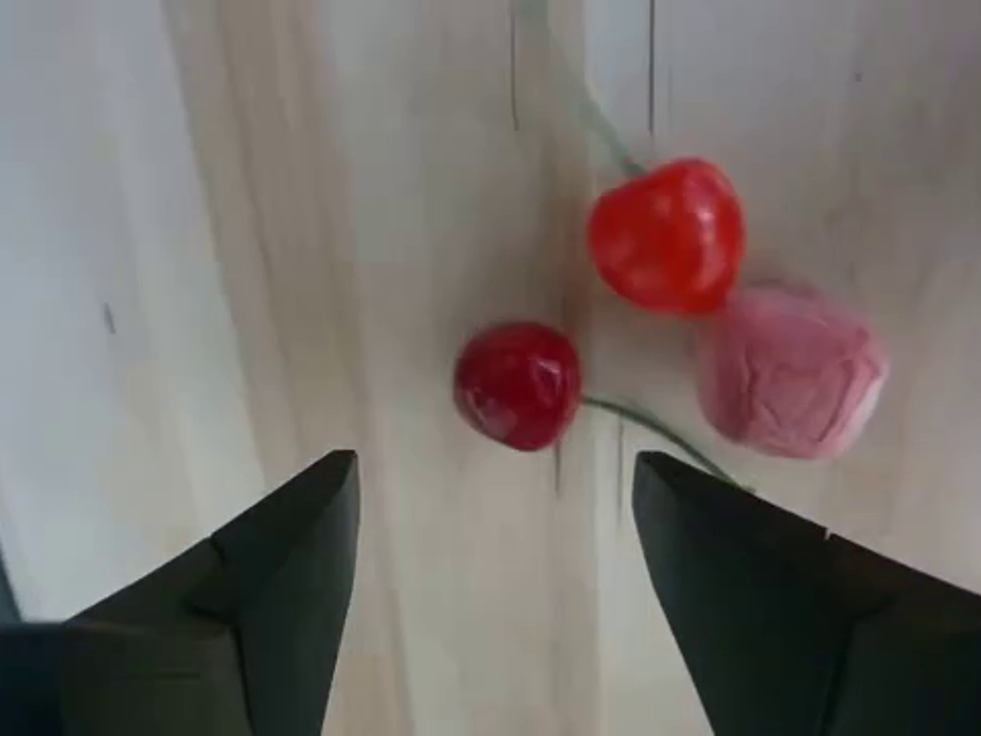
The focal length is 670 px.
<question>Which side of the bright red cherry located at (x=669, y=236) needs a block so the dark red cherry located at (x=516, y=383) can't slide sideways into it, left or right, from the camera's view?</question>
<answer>Left.</answer>
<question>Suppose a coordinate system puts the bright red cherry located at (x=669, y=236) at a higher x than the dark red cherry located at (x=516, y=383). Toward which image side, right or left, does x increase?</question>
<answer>Right.</answer>
